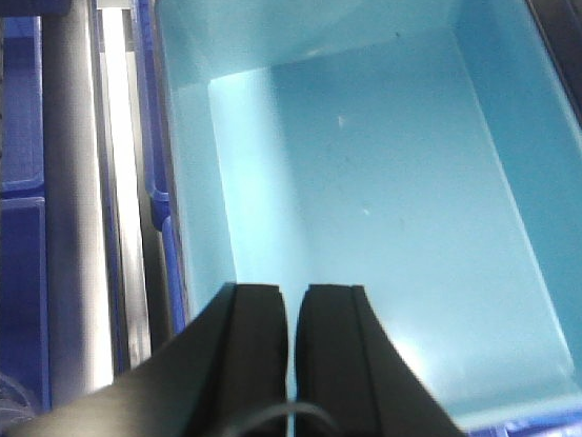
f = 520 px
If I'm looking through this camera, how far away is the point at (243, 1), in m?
0.34 metres
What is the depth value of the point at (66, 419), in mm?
61 millimetres
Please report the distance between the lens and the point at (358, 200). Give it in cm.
38 centimetres
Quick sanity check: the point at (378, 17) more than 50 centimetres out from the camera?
No
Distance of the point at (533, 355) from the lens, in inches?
13 inches
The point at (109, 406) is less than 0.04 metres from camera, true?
No
